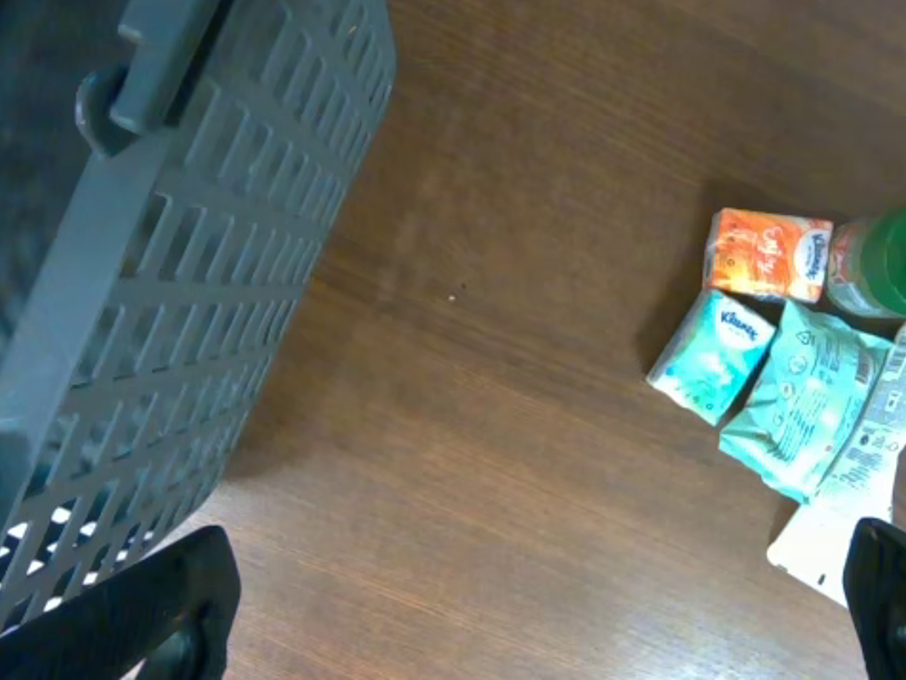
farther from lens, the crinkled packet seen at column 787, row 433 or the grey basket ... The crinkled packet
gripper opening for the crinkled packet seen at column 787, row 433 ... 64 millimetres
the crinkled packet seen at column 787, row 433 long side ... 112 millimetres
